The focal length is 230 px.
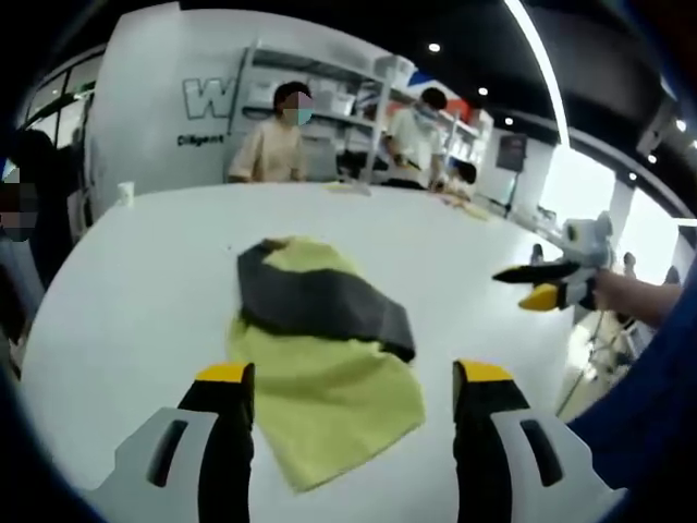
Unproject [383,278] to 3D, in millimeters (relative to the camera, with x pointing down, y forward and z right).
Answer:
(31, 451, 58)

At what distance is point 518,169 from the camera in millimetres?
1463

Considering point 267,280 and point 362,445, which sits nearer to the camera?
point 362,445

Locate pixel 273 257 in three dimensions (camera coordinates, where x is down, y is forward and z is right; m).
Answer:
(-0.009, 0.408, -0.147)

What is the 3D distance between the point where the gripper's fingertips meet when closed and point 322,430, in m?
0.128

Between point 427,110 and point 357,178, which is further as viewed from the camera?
point 357,178

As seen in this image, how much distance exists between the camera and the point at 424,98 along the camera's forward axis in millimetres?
1387

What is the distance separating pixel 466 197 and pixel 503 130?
162.70 inches

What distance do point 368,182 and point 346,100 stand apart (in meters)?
0.974

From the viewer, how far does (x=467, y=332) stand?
34.9cm

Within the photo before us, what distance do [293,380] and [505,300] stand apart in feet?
1.641

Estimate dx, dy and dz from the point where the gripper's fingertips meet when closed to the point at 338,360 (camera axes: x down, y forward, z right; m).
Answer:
(0.054, 0.107, -0.015)

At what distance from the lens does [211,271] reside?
1.163 ft

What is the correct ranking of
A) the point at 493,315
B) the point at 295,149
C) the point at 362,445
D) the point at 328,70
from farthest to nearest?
the point at 328,70 > the point at 295,149 > the point at 493,315 > the point at 362,445

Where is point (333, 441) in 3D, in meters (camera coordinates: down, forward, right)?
(0.170, 0.171, -0.019)

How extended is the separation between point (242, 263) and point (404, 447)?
0.377 meters

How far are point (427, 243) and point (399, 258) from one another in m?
0.179

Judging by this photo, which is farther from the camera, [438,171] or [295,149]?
[438,171]

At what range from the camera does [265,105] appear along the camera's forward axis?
154.8cm

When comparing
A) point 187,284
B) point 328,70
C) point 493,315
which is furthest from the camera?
point 328,70

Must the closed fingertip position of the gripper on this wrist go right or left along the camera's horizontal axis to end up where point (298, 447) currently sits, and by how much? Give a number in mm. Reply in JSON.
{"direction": "left", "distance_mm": 48}

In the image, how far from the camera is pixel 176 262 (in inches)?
13.74

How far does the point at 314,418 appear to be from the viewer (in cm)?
18.9

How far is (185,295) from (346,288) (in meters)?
0.253

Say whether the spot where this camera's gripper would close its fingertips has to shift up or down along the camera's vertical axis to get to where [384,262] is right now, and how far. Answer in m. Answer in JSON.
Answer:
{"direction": "up", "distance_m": 0.052}

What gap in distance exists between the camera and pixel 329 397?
21.1 cm

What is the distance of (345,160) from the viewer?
2494 mm
